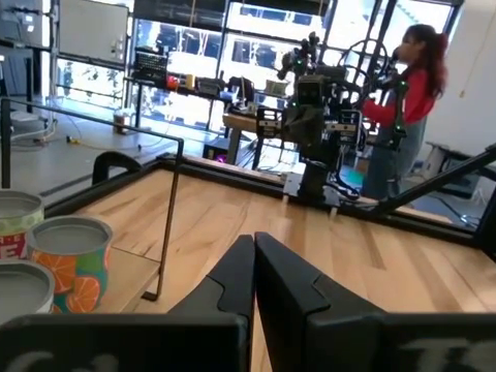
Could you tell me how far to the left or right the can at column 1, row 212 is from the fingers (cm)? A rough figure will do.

The side-to-side move that centers the gripper on the can at column 1, row 212 is 20 centimeters to the left.

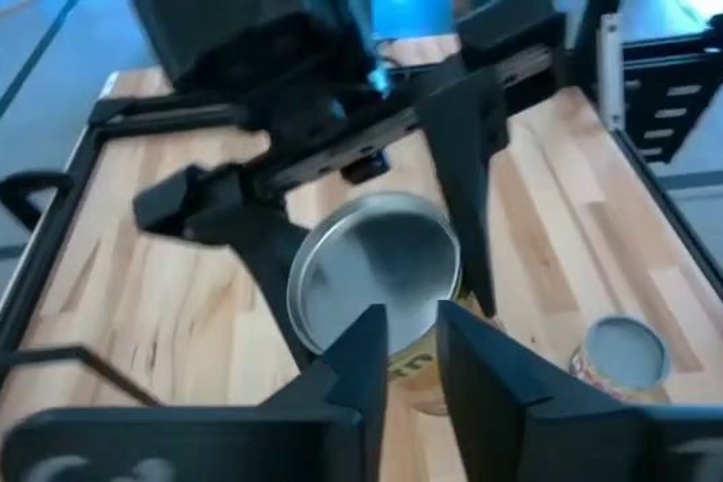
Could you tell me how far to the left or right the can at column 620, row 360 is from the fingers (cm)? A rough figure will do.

The side-to-side move that centers the gripper on the can at column 620, row 360 is 19 centimeters to the right.

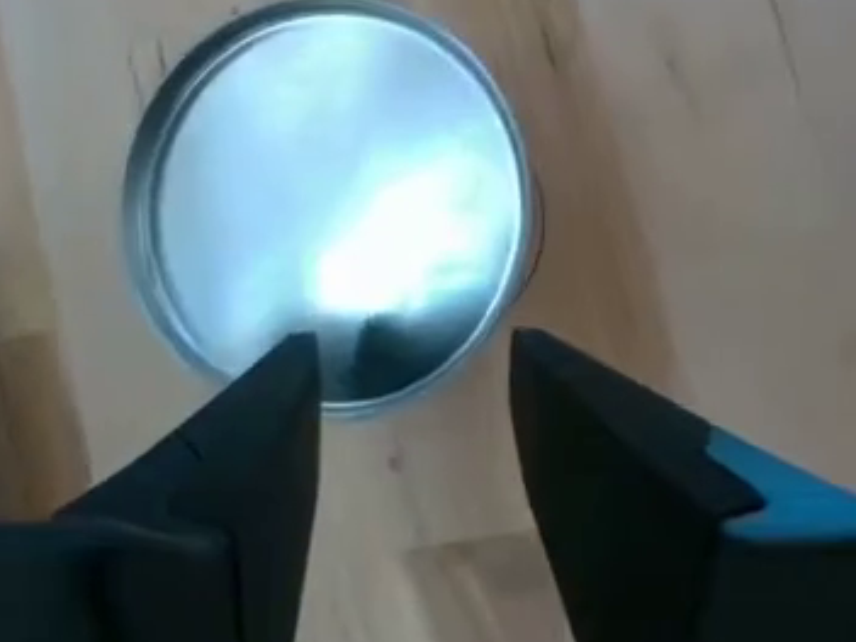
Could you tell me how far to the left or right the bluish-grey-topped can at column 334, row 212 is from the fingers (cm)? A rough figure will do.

The side-to-side move that centers the gripper on the bluish-grey-topped can at column 334, row 212 is 1 centimeter to the left.

